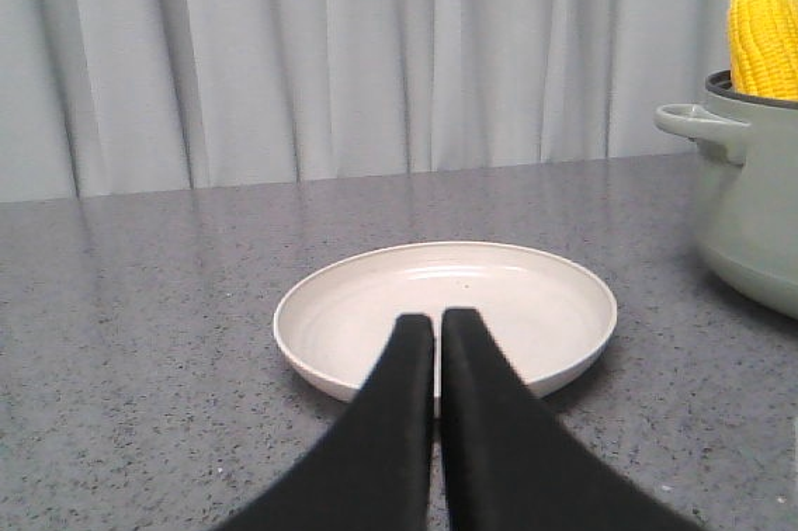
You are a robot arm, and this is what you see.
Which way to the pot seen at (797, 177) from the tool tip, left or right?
right
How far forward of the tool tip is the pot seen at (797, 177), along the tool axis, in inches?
approximately 9.6 in
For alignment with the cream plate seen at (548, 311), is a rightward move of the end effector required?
yep
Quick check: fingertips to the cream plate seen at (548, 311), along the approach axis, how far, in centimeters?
approximately 26.9 cm
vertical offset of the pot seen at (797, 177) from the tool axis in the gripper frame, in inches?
down: 2.5 in
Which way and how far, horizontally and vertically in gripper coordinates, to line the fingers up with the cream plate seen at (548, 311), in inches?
right: 2.9 in / down: 6.3 in
